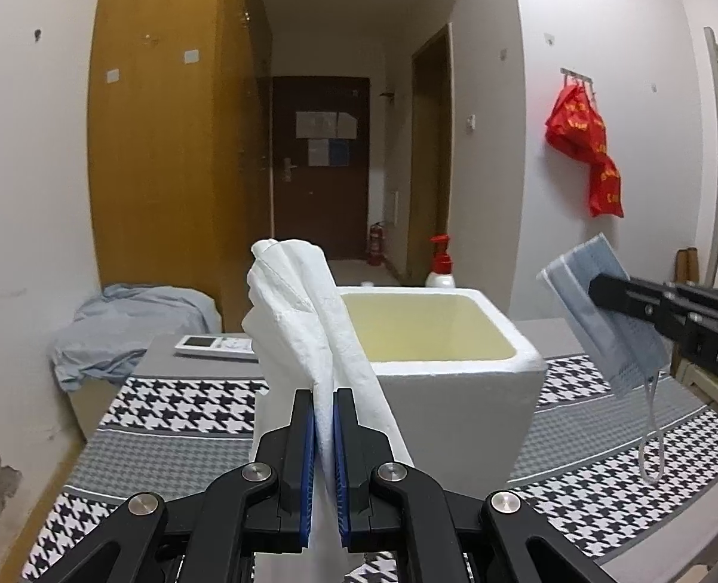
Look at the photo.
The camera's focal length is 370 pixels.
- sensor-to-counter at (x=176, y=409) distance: 16.4 inches
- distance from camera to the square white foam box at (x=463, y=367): 9.4 inches
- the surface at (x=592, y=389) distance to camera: 19.1 inches
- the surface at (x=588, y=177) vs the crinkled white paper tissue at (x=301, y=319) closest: the crinkled white paper tissue at (x=301, y=319)
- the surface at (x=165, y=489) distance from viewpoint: 11.4 inches
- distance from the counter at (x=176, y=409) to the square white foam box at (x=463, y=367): 14.5 inches
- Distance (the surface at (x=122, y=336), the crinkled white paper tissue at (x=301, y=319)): 48.8 inches
